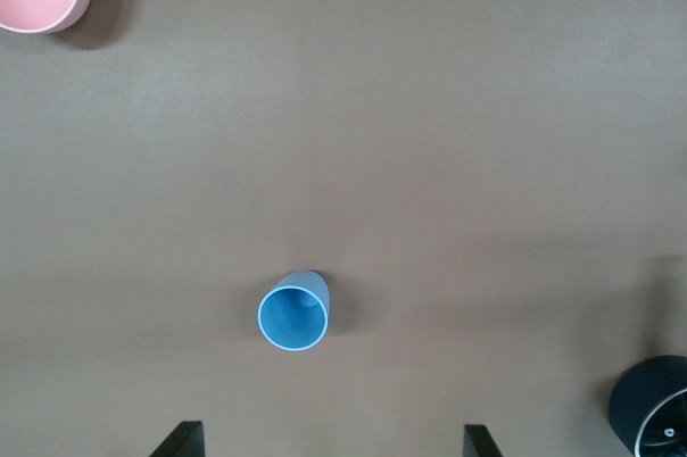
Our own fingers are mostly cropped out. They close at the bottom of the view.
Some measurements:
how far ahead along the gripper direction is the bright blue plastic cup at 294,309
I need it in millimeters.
~412 millimeters

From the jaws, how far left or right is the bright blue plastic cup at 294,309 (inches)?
left: 3.2 inches

